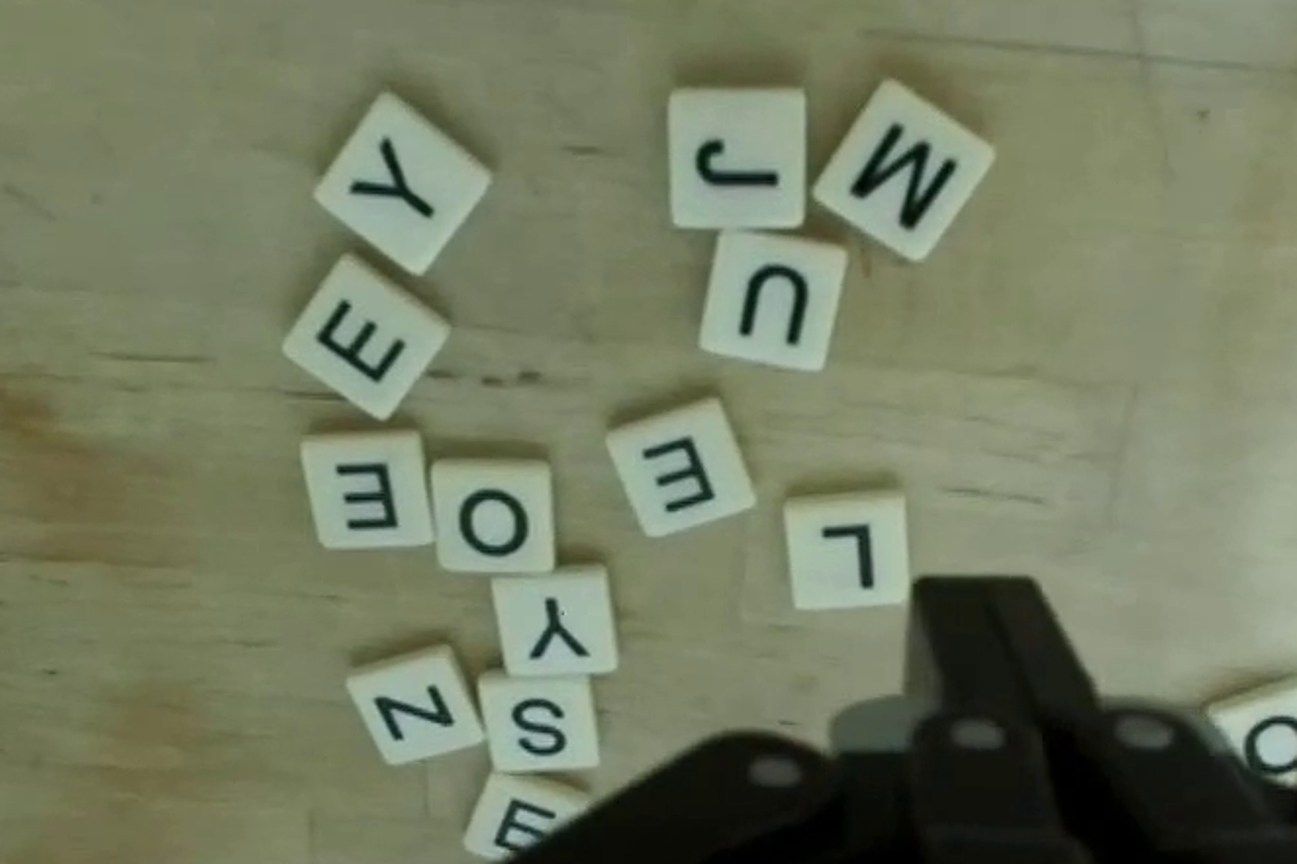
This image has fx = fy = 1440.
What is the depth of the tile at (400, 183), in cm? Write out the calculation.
True size ~ 1.9 cm
Edges: (346, 143), (457, 226)
Size in pixels = sqrt((457 - 346)**2 + (226 - 143)**2) = 139 px
Distance = focal length * true size / size in pixels = 1440 * 1.9 / 139 = 19.7 cm
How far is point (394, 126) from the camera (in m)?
0.197
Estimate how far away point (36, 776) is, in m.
0.255
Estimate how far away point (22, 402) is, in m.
0.223
